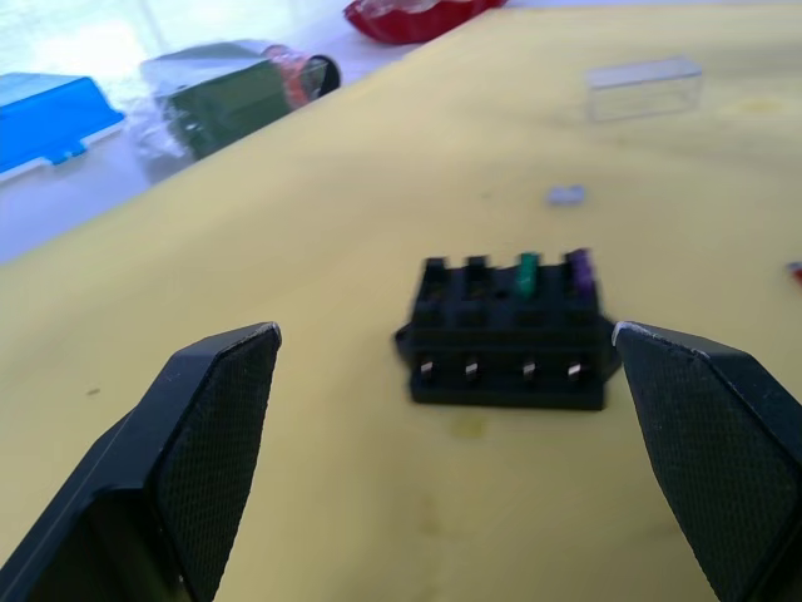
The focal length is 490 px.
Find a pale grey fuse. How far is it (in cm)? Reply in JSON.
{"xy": [567, 193], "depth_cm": 25.7}
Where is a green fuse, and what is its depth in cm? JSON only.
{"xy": [528, 271], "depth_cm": 16.5}
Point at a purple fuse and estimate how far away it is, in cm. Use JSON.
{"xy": [577, 266], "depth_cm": 16.5}
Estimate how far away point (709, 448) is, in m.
0.071
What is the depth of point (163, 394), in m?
0.067
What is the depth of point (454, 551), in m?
0.127
